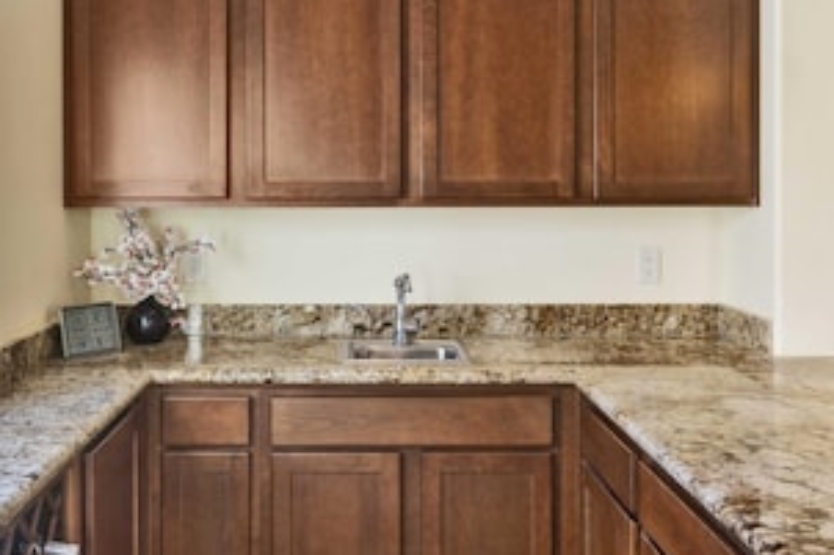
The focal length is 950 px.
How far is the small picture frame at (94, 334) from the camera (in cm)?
289.6
